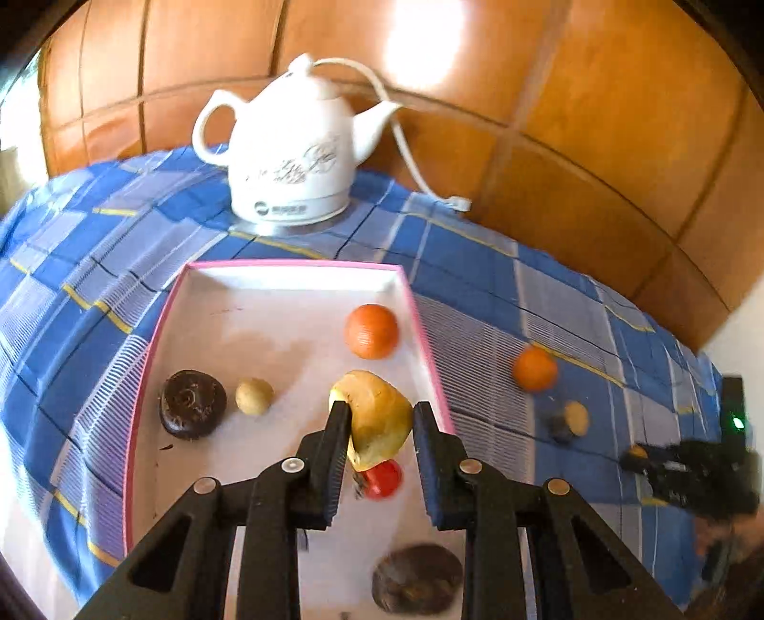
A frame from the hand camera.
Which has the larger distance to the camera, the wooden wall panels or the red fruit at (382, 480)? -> wooden wall panels
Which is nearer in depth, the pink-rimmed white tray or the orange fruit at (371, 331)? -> orange fruit
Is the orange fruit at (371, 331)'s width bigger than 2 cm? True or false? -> true
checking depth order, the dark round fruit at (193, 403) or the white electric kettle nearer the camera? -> dark round fruit
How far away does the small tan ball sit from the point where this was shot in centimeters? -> 16.0
